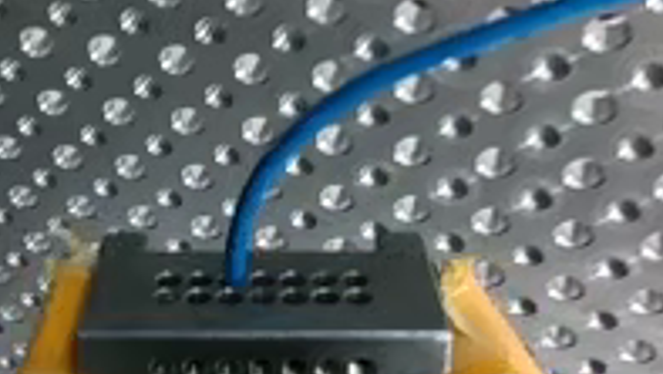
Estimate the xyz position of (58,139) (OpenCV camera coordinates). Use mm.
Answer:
(-78, -13, 283)

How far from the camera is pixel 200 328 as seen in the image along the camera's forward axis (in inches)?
4.23

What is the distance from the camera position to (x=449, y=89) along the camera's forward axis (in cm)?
23.8

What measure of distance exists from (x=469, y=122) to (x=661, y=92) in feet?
0.14

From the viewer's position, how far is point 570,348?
0.944ft

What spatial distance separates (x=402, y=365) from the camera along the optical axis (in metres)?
0.11

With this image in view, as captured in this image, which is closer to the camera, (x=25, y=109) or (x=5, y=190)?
(x=25, y=109)

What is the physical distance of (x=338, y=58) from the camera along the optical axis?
240 mm

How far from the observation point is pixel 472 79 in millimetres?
235

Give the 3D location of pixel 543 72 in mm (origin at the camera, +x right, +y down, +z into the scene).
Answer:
(47, -26, 230)

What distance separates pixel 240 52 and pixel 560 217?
89mm

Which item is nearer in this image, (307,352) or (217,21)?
(307,352)

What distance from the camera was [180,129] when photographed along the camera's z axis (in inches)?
10.59

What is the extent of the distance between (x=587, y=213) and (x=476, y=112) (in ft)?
0.13

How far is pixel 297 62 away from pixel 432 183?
4.7cm

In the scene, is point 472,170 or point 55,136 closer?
point 472,170

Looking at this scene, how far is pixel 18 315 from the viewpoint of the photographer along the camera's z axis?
35.2 cm
